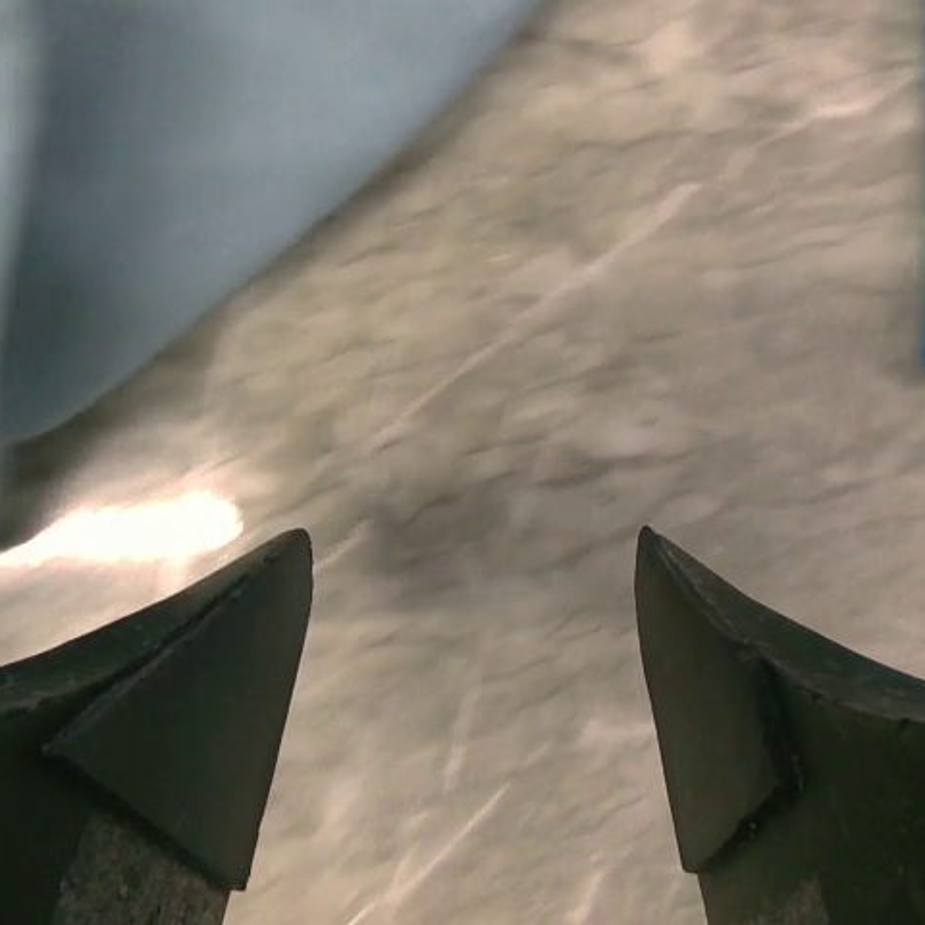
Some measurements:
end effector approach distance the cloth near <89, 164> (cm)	5.8
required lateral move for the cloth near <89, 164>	left
